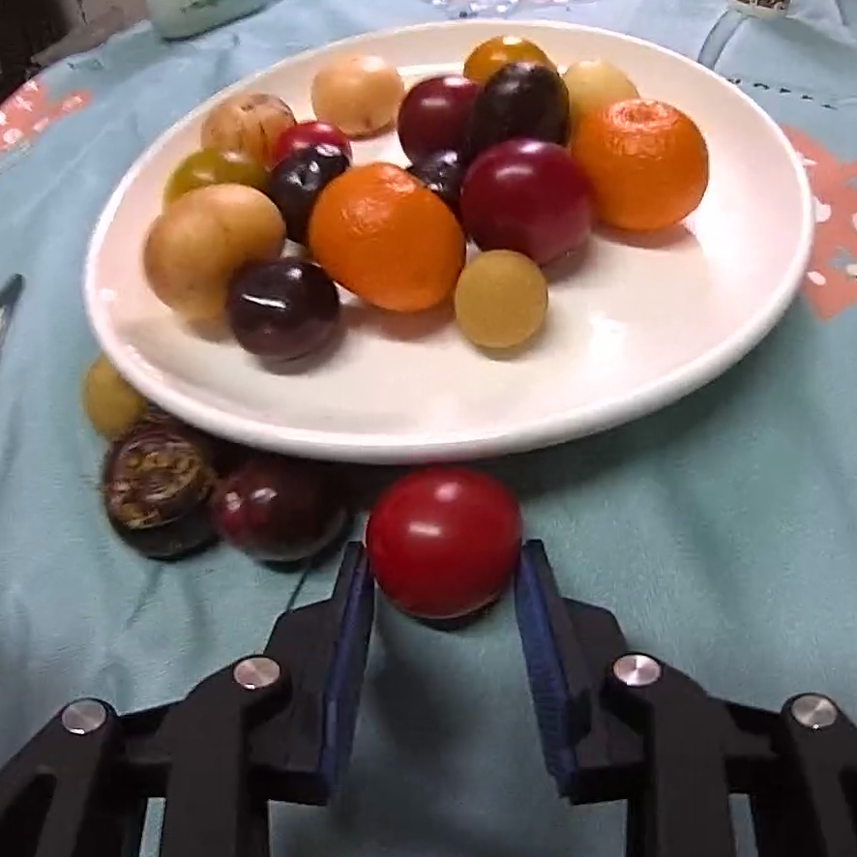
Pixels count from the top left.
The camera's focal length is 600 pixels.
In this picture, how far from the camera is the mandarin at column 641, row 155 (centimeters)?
Approx. 16.3 cm.

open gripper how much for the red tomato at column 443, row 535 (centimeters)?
Approx. 3.0 cm.

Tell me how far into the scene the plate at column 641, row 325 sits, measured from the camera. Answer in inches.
Approx. 6.5 in.

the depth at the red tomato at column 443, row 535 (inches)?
Approx. 4.4 in.

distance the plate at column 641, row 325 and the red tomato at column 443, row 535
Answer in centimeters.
Approx. 9.1 cm.

